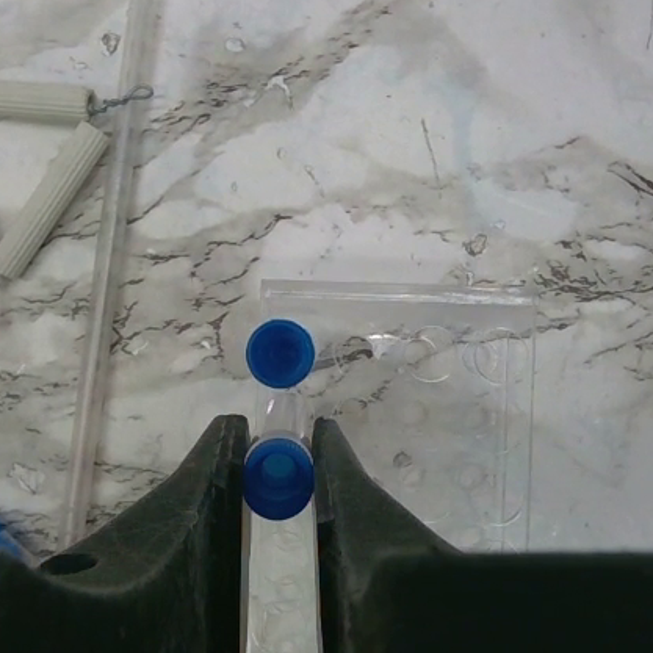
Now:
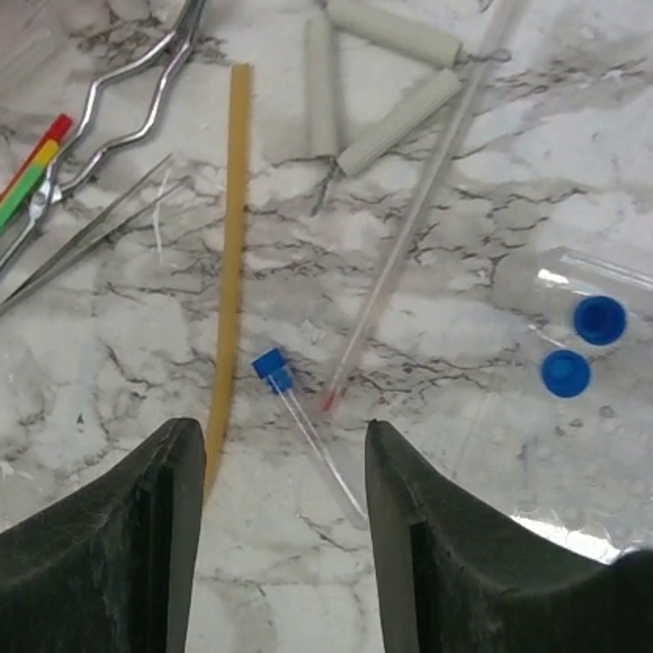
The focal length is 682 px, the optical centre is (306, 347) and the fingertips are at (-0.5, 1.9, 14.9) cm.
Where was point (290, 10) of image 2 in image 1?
out of view
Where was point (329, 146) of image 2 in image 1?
out of view
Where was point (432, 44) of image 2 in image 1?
[57, 100]
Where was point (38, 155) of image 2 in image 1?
out of view
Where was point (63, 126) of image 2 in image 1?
out of view
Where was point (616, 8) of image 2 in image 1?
[254, 13]
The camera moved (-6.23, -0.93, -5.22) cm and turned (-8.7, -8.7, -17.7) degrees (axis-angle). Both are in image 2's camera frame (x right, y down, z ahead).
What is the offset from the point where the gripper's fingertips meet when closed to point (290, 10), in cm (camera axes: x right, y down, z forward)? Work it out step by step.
Same point in image 1: out of view, so can't triangulate
Depth by eye ≈ 27.5 cm
Right of the camera = (x − centre x) × depth / focal length = (290 − 306) × 27.5 / 682 = -0.6 cm
Down from the camera = (y − centre y) × depth / focal length = (10 − 347) × 27.5 / 682 = -13.6 cm
From the fingertips = (right, down, depth) − fingertips = (-0.6, -13.6, 27.5) − (-0.5, 1.9, 14.9) = (-0.1, -15.5, 12.6) cm
Would the fingertips close on that exact spot? no
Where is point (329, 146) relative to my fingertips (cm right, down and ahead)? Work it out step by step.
Same point in image 1: out of view, so can't triangulate
Depth by eye ≈ 26.4 cm
Right of the camera = (x − centre x) × depth / focal length = (329 − 306) × 26.4 / 682 = 0.9 cm
Down from the camera = (y − centre y) × depth / focal length = (146 − 347) × 26.4 / 682 = -7.8 cm
From the fingertips = (right, down, depth) − fingertips = (0.9, -7.8, 26.4) − (-0.5, 1.9, 14.9) = (1.4, -9.7, 11.5) cm
Would the fingertips close on that exact spot? no
